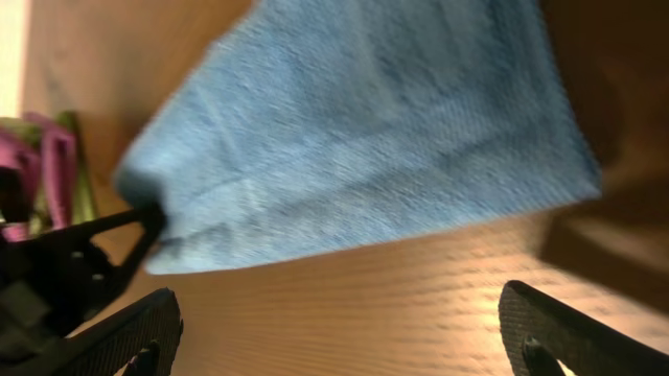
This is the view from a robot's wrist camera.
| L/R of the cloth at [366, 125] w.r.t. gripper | Right |
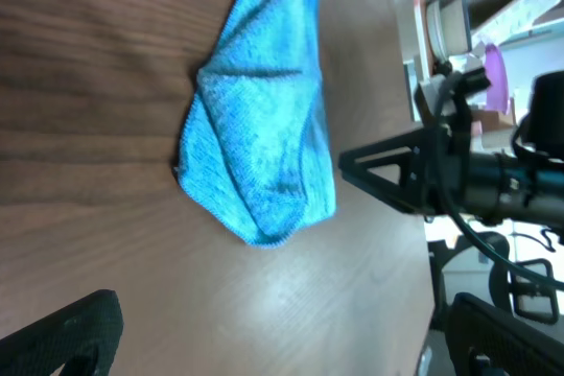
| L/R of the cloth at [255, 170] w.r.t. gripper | Left |
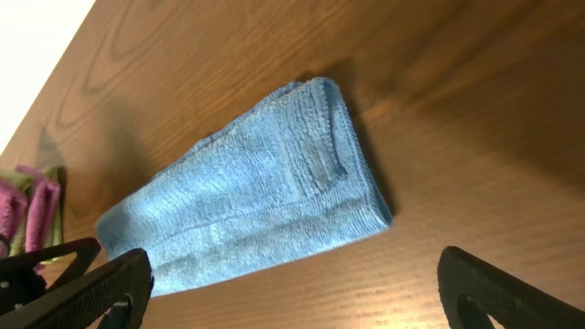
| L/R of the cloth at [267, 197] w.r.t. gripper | Left |
